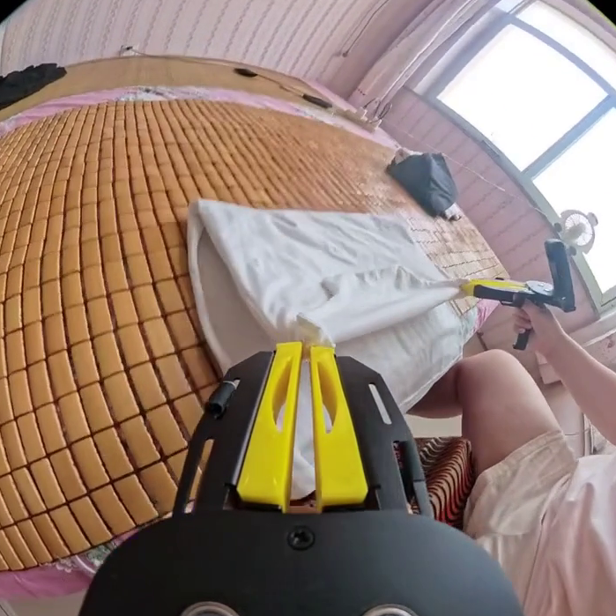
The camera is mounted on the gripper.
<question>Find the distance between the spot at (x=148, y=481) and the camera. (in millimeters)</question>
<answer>126 mm</answer>
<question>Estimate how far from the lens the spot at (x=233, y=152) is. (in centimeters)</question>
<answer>40.5 cm</answer>
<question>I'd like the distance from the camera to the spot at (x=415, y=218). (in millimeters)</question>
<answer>606 mm</answer>
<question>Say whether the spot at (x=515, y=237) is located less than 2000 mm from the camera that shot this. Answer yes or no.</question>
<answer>Yes</answer>
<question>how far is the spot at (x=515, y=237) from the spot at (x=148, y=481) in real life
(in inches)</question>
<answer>73.0 in</answer>
